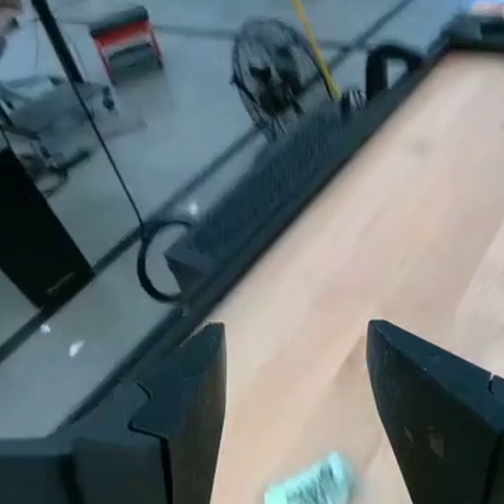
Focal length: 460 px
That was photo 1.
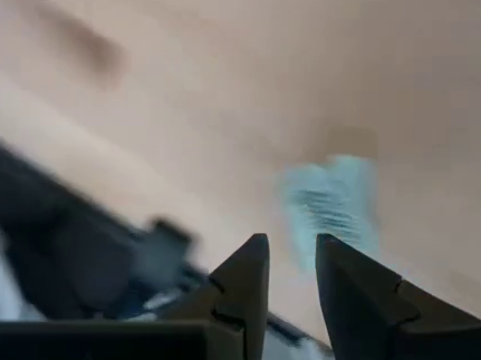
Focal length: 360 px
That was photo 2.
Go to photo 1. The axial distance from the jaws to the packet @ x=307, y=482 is 10.9 centimeters.
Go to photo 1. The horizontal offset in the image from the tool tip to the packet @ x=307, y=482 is 2.2 centimeters right.
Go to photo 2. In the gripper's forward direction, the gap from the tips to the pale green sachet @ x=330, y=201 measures 4.0 centimeters.
